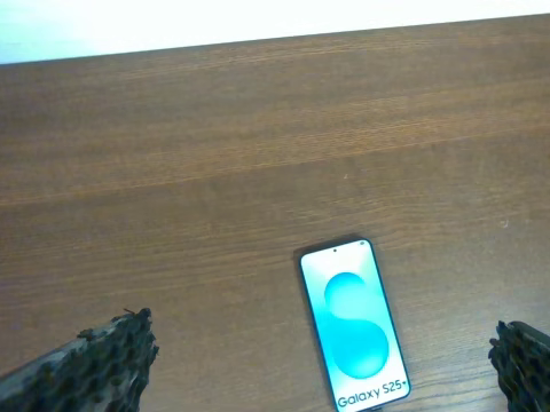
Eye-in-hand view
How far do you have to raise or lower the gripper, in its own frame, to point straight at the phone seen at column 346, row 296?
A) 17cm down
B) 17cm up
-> A
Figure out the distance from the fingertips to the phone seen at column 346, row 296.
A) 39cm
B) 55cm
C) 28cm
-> C
